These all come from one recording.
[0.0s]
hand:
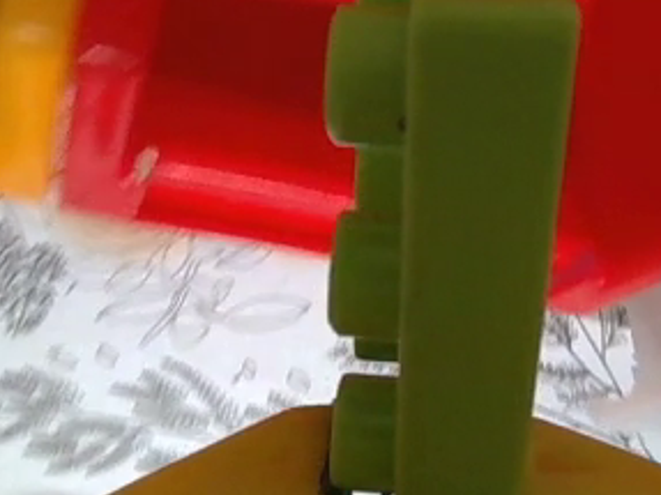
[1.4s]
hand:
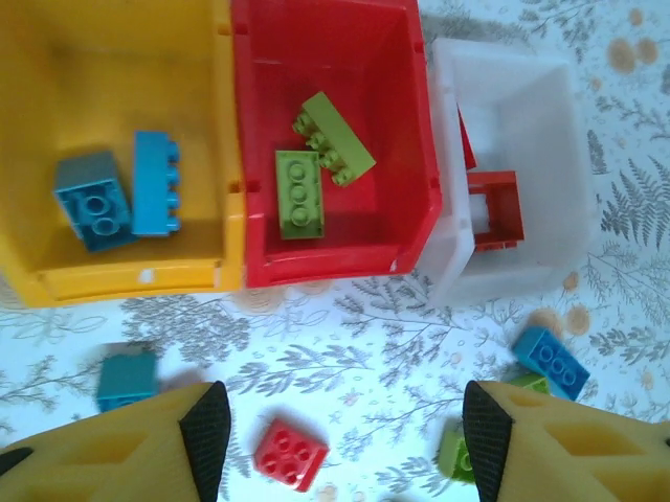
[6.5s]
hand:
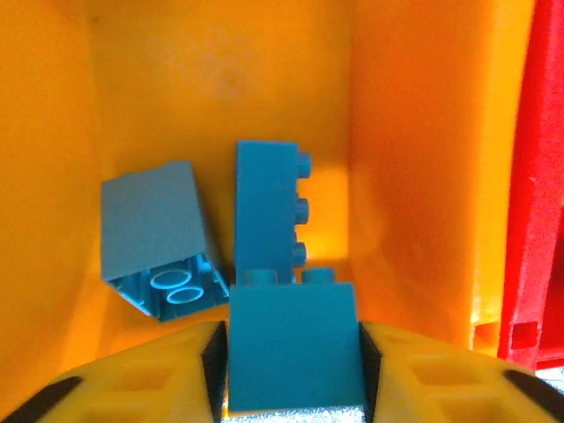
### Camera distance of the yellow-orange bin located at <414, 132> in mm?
92

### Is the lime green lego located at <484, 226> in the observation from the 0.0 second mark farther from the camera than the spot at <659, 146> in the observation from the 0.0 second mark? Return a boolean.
False

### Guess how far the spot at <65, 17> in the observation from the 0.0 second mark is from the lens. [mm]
123

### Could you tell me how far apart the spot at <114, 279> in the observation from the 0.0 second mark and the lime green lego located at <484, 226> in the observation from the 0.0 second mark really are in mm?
174

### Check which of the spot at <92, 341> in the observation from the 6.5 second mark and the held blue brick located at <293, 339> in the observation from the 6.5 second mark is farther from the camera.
spot at <92, 341> in the observation from the 6.5 second mark

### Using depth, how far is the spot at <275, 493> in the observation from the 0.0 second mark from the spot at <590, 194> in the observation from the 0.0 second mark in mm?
139

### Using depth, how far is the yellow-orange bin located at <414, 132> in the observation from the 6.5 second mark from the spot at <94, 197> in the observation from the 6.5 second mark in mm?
110

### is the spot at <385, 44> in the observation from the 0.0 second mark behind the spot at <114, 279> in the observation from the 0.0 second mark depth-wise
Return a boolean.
False

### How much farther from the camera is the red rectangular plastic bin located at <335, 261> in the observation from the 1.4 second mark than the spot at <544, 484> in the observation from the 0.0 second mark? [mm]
196

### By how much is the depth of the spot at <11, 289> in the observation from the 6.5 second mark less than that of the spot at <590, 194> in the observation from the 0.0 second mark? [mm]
116

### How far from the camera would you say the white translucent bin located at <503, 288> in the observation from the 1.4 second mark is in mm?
316

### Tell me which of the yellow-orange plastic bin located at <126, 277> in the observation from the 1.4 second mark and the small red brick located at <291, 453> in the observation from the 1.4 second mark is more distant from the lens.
small red brick

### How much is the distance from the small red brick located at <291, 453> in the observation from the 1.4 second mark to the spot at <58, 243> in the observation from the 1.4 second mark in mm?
201

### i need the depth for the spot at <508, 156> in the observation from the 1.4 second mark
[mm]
361

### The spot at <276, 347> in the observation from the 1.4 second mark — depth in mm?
295

